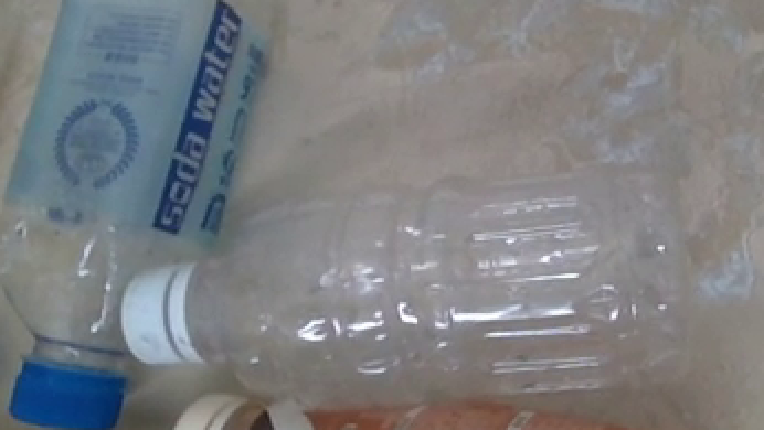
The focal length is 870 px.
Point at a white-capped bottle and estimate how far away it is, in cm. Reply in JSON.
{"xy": [460, 287], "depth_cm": 22.2}
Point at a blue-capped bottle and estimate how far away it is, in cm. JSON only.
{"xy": [131, 144], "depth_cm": 26.1}
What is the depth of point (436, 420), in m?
0.232
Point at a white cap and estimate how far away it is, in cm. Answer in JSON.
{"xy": [155, 303], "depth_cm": 25.6}
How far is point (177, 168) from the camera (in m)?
0.271
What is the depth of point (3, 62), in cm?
34.6
